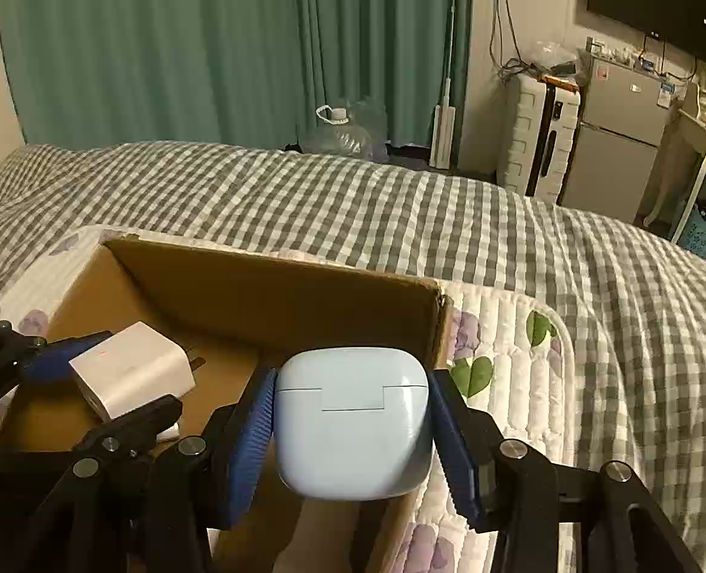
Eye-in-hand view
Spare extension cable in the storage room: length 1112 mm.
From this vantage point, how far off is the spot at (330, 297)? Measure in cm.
18.7 centimetres

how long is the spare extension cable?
1112 mm

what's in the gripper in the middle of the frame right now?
It's holding a small, pale blue rounded case between its blue pads.

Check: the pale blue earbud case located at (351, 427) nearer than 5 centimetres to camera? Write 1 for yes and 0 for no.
0

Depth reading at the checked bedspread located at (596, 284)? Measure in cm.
28.1 centimetres

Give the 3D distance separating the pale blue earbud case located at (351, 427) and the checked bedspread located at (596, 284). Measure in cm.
28.4 centimetres

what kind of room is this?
It looks like a bedroom, with a bed in front of green curtains and a small fridge near the wall.

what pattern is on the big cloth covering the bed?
It has a grey and white check pattern.

